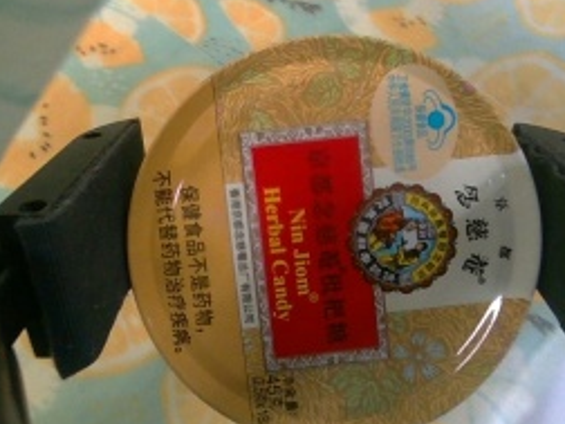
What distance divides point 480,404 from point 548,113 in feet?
0.389

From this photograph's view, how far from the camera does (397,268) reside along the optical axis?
74mm

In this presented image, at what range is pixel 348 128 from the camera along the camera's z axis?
0.237 feet

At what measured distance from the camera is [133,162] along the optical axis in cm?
9.0

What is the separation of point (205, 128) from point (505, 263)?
0.050 meters

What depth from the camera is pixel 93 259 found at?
7.5 cm

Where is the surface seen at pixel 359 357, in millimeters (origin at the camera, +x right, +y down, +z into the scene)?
(12, 23, 76)

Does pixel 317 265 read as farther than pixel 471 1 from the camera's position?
No

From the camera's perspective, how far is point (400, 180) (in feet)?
0.239

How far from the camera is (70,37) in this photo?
18.2 cm

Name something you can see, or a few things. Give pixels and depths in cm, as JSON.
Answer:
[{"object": "round tin", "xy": [337, 241], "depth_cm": 7.4}]

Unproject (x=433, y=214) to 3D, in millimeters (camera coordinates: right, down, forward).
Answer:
(23, 0, 73)

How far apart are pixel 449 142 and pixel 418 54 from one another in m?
0.014

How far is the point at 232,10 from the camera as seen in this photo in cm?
19.7

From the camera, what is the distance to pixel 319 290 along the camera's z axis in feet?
0.245

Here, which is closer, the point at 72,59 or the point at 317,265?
the point at 317,265

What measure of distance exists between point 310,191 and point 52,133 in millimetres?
128

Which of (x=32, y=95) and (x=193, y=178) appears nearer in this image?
(x=193, y=178)
